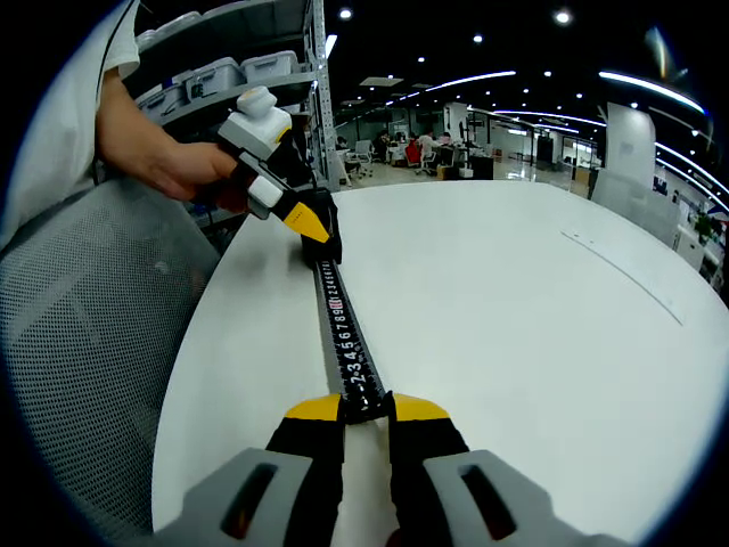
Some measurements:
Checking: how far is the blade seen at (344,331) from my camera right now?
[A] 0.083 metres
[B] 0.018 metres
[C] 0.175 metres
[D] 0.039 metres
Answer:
[C]
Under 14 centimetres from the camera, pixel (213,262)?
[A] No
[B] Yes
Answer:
[A]
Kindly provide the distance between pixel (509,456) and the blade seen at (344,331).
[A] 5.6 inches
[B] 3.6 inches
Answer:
[A]
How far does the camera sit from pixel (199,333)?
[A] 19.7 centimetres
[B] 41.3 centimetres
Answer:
[A]
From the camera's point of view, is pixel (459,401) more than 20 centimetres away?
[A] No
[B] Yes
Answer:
[A]
